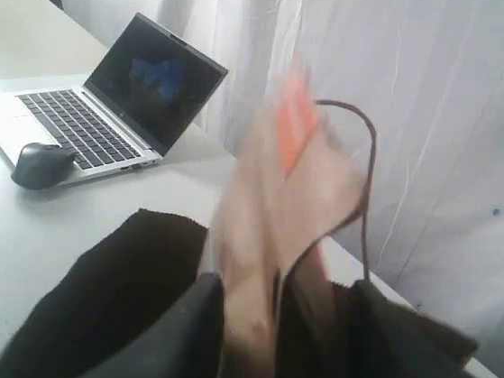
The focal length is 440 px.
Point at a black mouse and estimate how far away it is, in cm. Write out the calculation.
Pixel: (44, 165)
Edge pixels: (38, 189), (46, 144)
Span in pixels = √((46 − 38)² + (189 − 144)²) = 46 px
Actual span ≈ 6.9 cm
Distance = focal length × actual span ÷ span in pixels = 440 × 6.9 ÷ 46 = 66.0 cm
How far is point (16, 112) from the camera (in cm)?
86.8
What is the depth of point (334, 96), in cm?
77.7
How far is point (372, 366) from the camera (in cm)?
9.0
